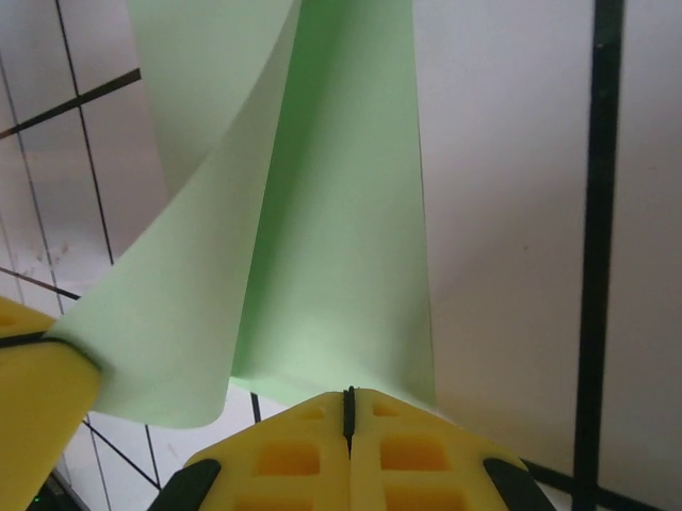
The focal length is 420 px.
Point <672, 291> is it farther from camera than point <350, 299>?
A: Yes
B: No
B
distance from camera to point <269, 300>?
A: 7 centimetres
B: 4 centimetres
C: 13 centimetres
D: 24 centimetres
C
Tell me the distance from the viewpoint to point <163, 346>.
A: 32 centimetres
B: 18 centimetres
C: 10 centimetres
C
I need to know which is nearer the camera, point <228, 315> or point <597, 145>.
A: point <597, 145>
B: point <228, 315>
A
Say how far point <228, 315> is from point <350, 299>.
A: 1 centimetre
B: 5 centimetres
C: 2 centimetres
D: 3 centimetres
D
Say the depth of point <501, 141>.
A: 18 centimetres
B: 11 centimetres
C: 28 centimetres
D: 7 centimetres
D
